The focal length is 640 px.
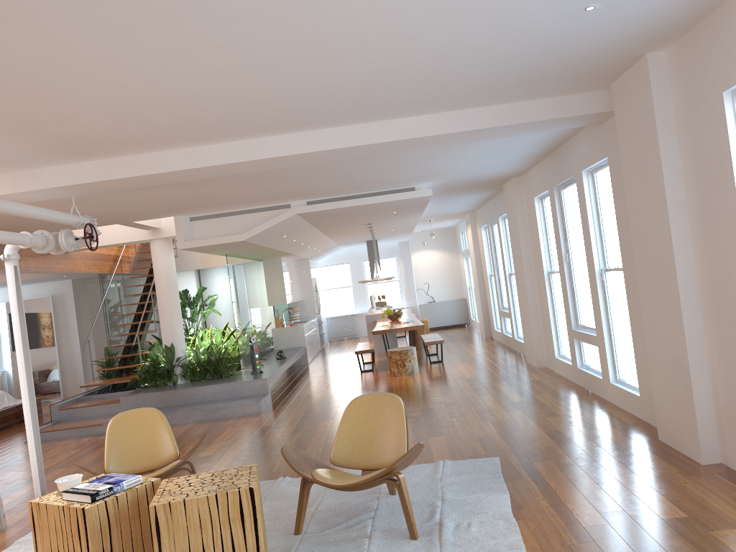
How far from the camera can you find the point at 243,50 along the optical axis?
3.34 meters

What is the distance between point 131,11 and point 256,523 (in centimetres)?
256

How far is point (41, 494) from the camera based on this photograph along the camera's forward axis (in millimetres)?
5597

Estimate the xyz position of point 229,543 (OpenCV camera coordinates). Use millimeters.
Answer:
(-721, 1392, 3323)

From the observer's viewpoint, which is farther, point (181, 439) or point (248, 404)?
point (248, 404)

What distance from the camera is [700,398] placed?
428 cm

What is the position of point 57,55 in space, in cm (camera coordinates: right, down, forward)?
(-151, -107, 310)

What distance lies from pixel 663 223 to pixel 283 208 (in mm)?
5243

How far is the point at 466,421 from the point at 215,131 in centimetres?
367

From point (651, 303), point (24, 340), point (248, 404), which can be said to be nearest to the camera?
point (651, 303)

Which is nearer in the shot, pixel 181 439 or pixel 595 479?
pixel 595 479

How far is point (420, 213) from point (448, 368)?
2.57 metres

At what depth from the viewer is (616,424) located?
5.56 m

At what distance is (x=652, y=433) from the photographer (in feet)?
16.9

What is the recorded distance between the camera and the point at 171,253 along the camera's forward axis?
966 centimetres

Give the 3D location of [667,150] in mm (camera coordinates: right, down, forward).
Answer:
(2019, -846, 4299)

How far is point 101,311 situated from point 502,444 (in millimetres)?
11242

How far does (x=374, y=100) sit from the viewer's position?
15.0 ft

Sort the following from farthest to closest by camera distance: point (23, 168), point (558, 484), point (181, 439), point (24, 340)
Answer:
point (181, 439) > point (24, 340) > point (23, 168) > point (558, 484)

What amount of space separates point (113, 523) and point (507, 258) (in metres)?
8.64

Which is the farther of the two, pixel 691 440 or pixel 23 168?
pixel 23 168

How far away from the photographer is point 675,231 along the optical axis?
4.29 metres

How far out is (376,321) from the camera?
12818mm
